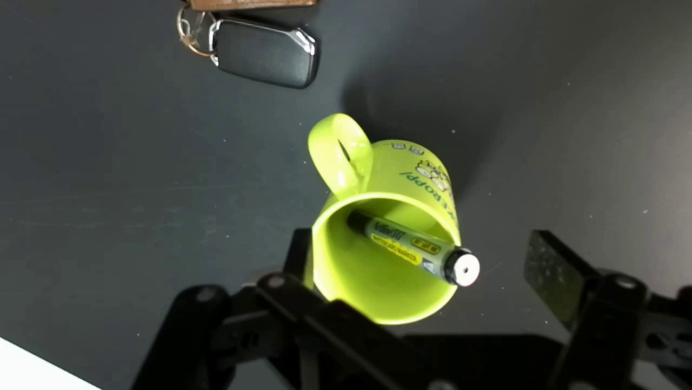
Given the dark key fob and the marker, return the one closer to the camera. marker
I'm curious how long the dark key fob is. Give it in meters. 0.074
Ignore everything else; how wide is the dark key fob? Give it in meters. 0.036
